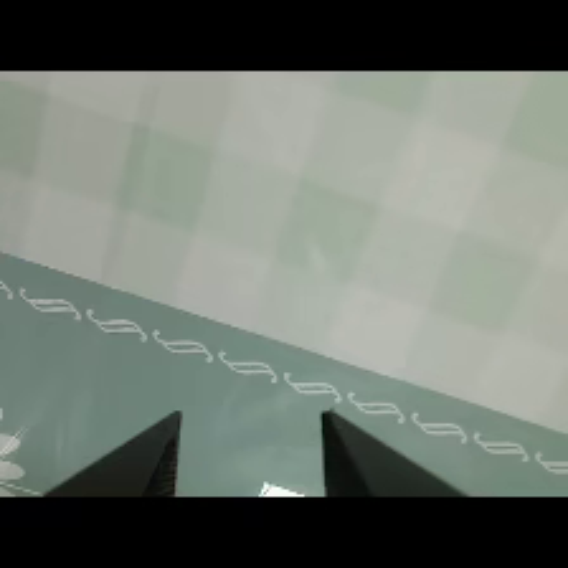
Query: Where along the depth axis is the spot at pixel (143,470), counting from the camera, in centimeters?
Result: It's about 14.6 cm away.
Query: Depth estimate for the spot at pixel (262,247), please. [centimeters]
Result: Looks like 28.3 cm.
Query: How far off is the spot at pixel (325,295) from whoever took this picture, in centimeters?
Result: Approximately 28.9 cm.
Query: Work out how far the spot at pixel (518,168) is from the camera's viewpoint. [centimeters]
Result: 26.2 cm.
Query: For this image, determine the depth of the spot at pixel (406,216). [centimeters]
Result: That's 27.3 cm.
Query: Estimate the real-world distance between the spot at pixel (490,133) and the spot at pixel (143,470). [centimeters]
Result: Somewhere around 21.1 cm.
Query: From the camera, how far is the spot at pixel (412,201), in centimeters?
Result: Maybe 27.0 cm.
